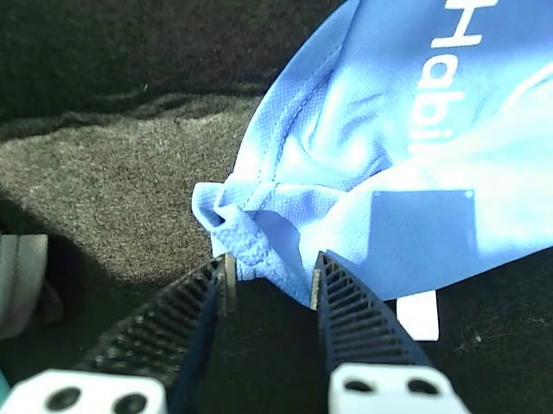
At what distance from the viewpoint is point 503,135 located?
0.145m

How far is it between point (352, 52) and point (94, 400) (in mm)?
128

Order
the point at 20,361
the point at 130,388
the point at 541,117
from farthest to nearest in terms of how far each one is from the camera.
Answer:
1. the point at 20,361
2. the point at 541,117
3. the point at 130,388

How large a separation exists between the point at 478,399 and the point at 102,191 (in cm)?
22.0

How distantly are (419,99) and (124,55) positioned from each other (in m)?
0.113

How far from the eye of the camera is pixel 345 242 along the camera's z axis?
15.6cm

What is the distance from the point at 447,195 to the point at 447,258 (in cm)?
2.4

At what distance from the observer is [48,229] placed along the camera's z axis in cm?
18.1

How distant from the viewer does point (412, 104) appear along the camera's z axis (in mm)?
147

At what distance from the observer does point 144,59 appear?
154mm

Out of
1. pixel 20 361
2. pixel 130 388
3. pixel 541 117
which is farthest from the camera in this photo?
pixel 20 361

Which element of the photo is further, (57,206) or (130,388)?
(57,206)

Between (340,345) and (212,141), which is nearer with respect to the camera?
(340,345)

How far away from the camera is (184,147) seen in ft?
0.548

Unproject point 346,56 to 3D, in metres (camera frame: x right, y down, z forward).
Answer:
(0.028, -0.052, 0.141)

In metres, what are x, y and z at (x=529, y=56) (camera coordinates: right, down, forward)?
(0.092, -0.051, 0.138)

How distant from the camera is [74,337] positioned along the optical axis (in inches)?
7.97

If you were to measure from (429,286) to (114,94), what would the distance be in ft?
0.481

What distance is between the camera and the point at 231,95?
6.26 inches

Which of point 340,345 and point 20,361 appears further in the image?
point 20,361

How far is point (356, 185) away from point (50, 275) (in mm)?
149

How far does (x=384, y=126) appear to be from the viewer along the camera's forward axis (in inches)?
5.88

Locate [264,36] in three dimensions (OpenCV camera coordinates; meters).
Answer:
(-0.001, -0.063, 0.151)
